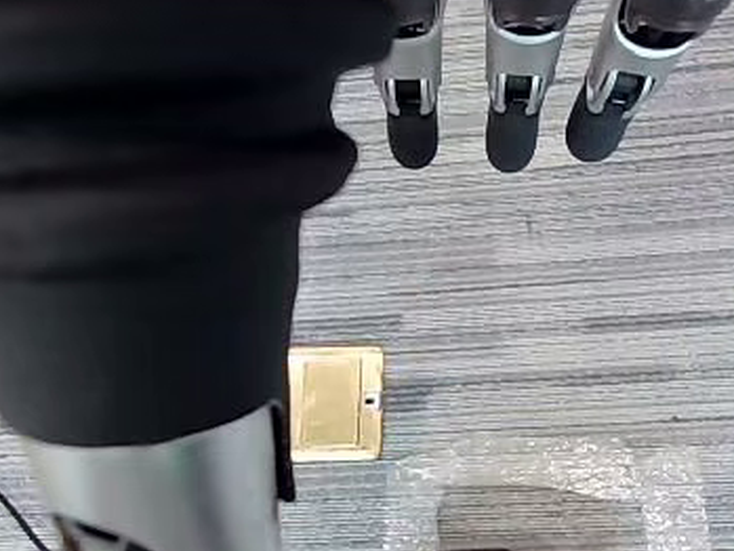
Q1. How far is the spot at pixel (592, 379) from where the picture was taken?
A1. 59.9 cm or so.

Q2. Range to the spot at pixel (249, 449)?
A2. Estimated at 6.4 cm.

Q3. How much distance separates the camera from the spot at pixel (3, 509)?
A3. Somewhere near 69.1 cm.

Q4. At what distance from the camera does the spot at pixel (459, 181) appear?
A4. Depth: 71.0 cm.

Q5. Please tell me the depth of the spot at pixel (499, 152) as seen from the camera.
A5. The depth is 19.8 cm.

Q6. What depth does the camera see the spot at pixel (339, 343) at?
A6. Roughly 67.5 cm.

Q7. Please verify whether the lens is less than 30 cm from the spot at pixel (665, 188). Return a boolean.
A7. False

Q8. Say how far the spot at pixel (592, 379) is from the spot at pixel (459, 181).
A8. ~26.0 cm

